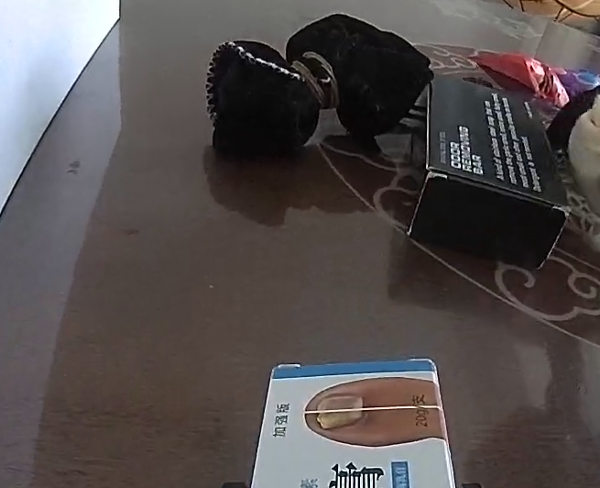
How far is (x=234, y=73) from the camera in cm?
24.2

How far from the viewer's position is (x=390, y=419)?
11.2cm

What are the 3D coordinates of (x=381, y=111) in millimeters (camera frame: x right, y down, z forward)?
(35, -61, 248)

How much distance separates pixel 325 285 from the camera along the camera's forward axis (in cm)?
19.2

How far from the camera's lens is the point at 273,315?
0.587 feet

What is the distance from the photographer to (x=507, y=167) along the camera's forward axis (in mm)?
208

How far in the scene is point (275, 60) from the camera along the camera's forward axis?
0.25m

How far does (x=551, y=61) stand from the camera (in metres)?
0.45

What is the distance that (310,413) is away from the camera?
0.12 m

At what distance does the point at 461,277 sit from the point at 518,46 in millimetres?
343

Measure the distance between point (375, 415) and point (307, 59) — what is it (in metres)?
0.19

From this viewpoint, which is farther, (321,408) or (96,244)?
(96,244)

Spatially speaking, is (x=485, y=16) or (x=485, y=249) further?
(x=485, y=16)

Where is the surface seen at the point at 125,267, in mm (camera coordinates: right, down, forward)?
(-60, 7, 189)

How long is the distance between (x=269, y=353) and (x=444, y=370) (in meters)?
0.06

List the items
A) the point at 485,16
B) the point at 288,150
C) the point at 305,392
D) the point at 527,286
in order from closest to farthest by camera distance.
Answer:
the point at 305,392 → the point at 527,286 → the point at 288,150 → the point at 485,16

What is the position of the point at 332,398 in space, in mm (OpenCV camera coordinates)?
(7, 34, 119)

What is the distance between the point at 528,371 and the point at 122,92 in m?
0.24

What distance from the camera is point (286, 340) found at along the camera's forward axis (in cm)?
17.2

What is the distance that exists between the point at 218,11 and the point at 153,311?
30.9cm

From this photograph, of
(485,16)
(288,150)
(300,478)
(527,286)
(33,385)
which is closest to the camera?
(300,478)

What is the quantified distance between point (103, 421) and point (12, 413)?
2.8cm
